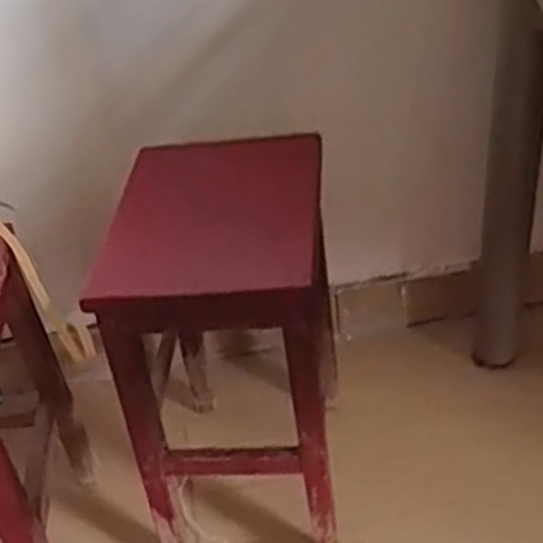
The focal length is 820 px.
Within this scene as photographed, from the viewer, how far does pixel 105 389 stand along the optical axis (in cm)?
142.1

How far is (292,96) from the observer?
1.262 metres

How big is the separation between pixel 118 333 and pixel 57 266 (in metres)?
0.609

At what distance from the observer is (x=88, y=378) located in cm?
139.4

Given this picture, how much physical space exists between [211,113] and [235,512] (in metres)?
0.586

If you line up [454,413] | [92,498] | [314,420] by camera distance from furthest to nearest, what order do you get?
[454,413] → [92,498] → [314,420]

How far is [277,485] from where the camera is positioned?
117.8cm

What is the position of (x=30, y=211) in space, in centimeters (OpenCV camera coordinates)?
(-39.2, -9.7, 132.5)

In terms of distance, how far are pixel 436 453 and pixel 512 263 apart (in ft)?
1.069

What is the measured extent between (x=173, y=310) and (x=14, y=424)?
450 mm

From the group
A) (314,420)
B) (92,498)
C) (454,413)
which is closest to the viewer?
(314,420)

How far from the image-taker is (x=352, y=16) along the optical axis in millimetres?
1229

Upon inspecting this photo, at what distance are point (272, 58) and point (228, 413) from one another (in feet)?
1.831

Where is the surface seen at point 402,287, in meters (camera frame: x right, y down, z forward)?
(0.220, 0.029, 1.410)

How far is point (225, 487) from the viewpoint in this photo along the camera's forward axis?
1.171m

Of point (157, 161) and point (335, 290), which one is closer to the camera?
point (157, 161)

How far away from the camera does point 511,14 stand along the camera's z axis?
112.4 centimetres

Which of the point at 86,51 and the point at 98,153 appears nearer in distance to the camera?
the point at 86,51

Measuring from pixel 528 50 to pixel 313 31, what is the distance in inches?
11.49

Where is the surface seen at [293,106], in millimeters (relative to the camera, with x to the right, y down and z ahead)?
(31, -247, 1275)

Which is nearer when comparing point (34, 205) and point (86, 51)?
point (86, 51)

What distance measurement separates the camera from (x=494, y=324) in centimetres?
139.4

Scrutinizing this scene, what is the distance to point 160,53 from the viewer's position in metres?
1.147
